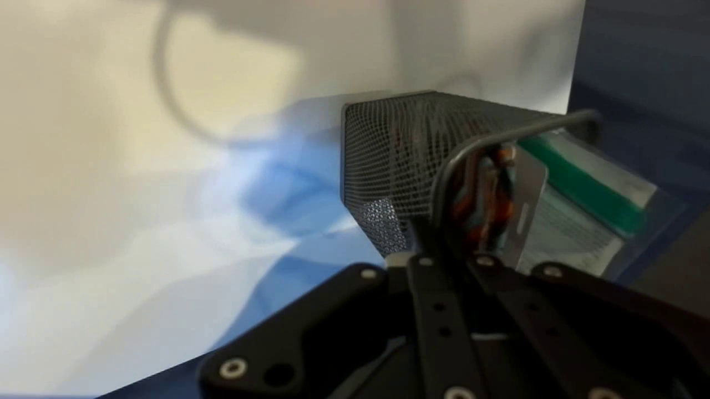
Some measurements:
Input: How far away from the viewer does the green-striped packet at pixel column 593, row 206 sit, in cm? Format: JSON
Output: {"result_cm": 17}
Input: Checking: how far is the point at column 357, row 233 from my camera right now, in cm? Format: JSON
Output: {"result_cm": 34}
Input: What's the camera's distance to the point at column 63, row 40, in cm? Format: JSON
Output: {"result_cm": 20}
Input: I want the one farther from the camera, the point at column 323, row 232 or the point at column 33, row 168. Format: JSON
Output: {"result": "point at column 323, row 232"}
Input: Give me the direct distance from the point at column 63, row 40 to the green-striped packet at pixel column 593, row 206. I need it in cm. Format: JSON
Output: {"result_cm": 26}
Input: I need to know: is the point at column 22, row 220 nearer the camera than the point at column 158, row 325 is? Format: JSON
Output: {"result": true}
